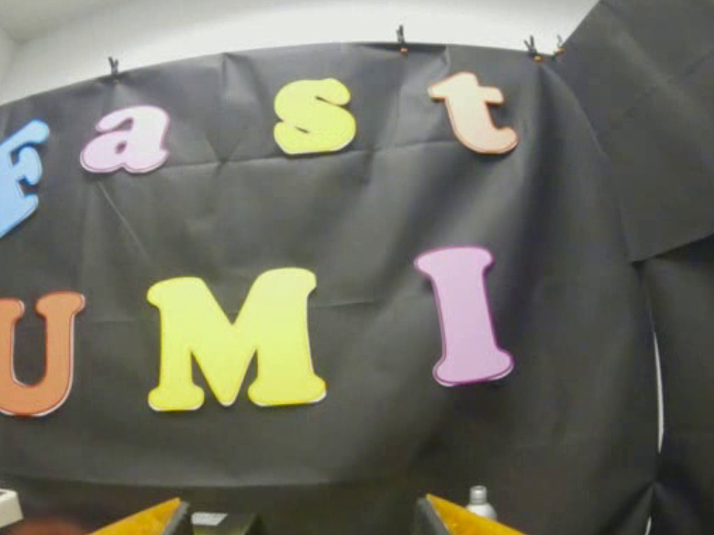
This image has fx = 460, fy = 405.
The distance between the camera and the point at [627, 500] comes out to 709 mm.
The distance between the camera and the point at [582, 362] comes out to 813 mm.
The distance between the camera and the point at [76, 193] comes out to 897 mm.
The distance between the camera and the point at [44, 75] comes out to 1328 mm.
